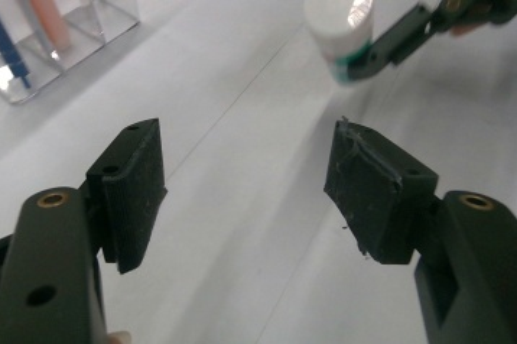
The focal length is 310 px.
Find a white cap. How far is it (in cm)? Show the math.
Location: (338, 18)
Edge pixels: (309, 29), (371, 29)
Apparent span = 371 - 309 = 62 px
Actual span ≈ 3.1 cm
Distance from the camera = focal length × actual span / apparent span = 310 × 3.1 / 62 = 15.5 cm
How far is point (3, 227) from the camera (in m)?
0.177
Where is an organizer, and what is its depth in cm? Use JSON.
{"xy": [22, 39], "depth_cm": 19.9}
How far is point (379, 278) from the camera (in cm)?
17.0
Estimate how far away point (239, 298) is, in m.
0.163
